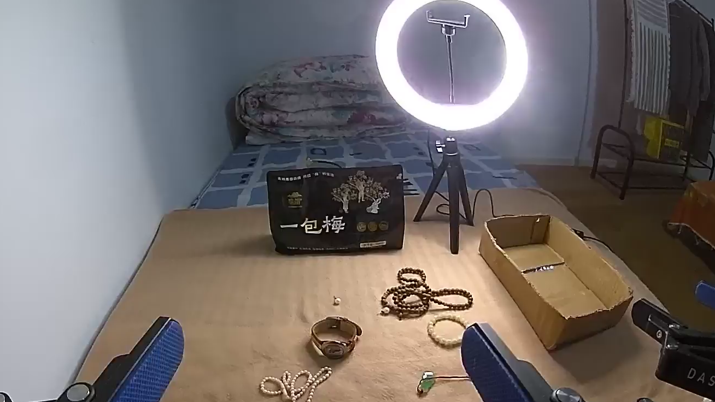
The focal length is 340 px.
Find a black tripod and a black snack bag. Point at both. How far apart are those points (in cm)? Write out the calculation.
Black tripod: pixel (449, 166), depth ~ 56.5 cm
Black snack bag: pixel (322, 208), depth ~ 58.1 cm
Difference across the image ~ 24.0 cm
Depth difference = 58.1 - 56.5 = 1.6 cm
Distance = sqrt(difference across the image**2 + depth difference**2) = sqrt(24.0**2 + 1.6**2) = 24.1 cm
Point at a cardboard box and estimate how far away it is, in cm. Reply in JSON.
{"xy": [570, 295], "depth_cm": 42.1}
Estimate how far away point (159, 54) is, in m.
0.673
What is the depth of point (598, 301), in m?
0.392
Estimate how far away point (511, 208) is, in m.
0.702
